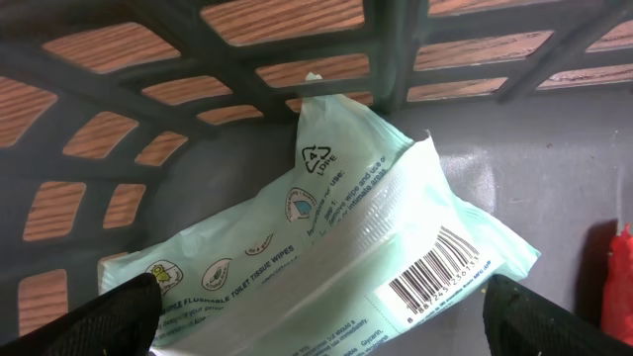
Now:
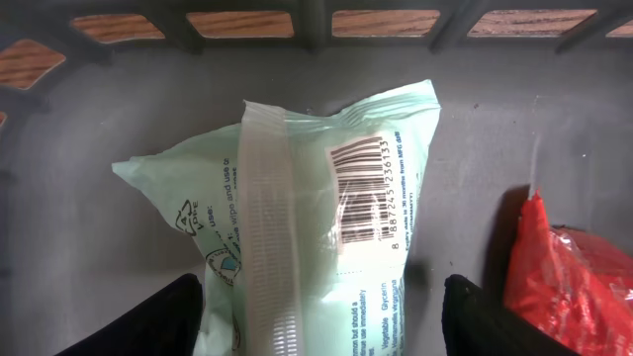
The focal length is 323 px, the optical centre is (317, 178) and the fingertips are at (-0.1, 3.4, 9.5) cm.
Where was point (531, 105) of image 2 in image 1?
[609, 141]
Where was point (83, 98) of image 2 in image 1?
[196, 165]
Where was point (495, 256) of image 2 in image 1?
[585, 295]
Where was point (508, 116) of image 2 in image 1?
[585, 152]
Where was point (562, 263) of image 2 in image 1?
out of view
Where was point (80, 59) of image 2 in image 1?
[197, 138]
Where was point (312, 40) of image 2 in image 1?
[388, 107]
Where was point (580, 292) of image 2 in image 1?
out of view
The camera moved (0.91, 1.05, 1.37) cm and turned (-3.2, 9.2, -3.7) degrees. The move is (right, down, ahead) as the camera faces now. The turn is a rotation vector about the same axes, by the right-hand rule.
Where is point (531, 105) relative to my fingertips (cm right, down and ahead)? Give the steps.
Match in image 1: (609, 141)
Lens distortion: small
Without the rotation = (609, 141) rotated by (3.2, -9.2, 3.7) degrees = (529, 143)
Disparity in y = 143 - 105 = 38 px
Pixels from centre = 143 - 178 = -35 px
Depth = (focal length * move down - pixels from centre * move ahead) / disparity = (323 * 1.05 - (-35) * 1.37) / 38 = (339.15 - (-47.95)) / 38 = 387.1 / 38 = 10.2 cm
Right of the camera: about 6.9 cm
Down from the camera: about -2.4 cm
From the fingertips = (right, down, depth) - fingertips = (6.9, -2.4, 10.2) - (-0.1, 3.4, 9.5) = (7.0, -5.8, 0.7) cm
Between the fingers? no
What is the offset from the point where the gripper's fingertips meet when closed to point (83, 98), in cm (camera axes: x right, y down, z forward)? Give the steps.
Match in image 1: (196, 165)
Lens distortion: small
Without the rotation = (196, 165) rotated by (3.2, -9.2, 3.7) degrees = (134, 135)
Disparity in x = 134 - 83 = 51 px
Pixels from centre = 134 - 317 = -183 px
Depth = (focal length * move right - pixels from centre * move ahead) / disparity = (323 * 0.91 - (-183) * 1.37) / 51 = (293.93 - (-250.71)) / 51 = 544.64 / 51 = 10.7 cm
Right of the camera: about -7.9 cm
Down from the camera: about -2.7 cm
From the fingertips = (right, down, depth) - fingertips = (-7.9, -2.7, 10.7) - (-0.1, 3.4, 9.5) = (-7.8, -6.1, 1.2) cm
Between the fingers? no
